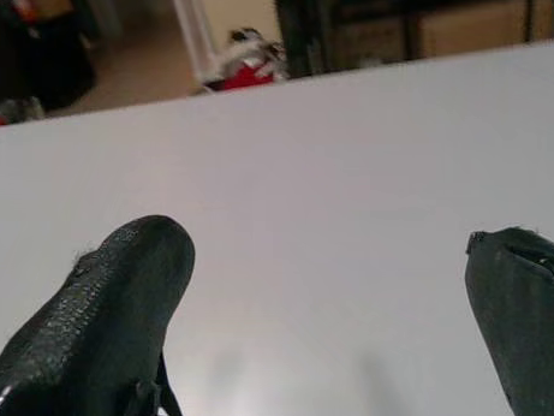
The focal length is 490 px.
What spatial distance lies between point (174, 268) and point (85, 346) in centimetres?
3.4

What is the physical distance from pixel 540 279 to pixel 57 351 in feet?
0.231

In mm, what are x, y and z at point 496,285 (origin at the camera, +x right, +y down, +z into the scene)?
(41, 14, 90)

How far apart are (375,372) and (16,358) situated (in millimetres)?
200

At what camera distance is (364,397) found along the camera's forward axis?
0.223 metres

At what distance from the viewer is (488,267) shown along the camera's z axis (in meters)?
0.093

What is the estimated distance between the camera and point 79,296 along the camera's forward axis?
0.225 ft

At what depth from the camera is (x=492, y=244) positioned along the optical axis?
0.299 feet

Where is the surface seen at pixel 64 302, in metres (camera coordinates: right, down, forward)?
(-0.029, 0.013, 0.067)

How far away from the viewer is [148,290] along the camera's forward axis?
80 mm

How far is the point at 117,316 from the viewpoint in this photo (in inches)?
2.70

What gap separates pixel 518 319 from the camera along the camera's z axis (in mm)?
82

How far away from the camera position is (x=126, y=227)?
93mm

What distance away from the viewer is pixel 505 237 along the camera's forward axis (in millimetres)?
87

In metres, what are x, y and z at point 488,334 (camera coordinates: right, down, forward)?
(0.042, 0.025, 0.097)
